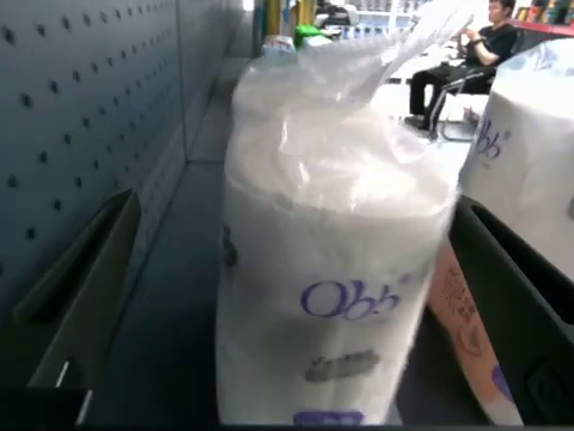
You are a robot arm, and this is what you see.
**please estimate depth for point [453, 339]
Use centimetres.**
About 25.7 centimetres.

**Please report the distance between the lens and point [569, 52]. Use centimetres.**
About 22.6 centimetres.

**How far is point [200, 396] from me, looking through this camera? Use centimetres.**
About 22.3 centimetres.

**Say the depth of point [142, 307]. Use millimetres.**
About 283 millimetres.

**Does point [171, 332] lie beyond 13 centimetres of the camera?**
Yes.

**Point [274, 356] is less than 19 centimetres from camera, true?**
Yes.

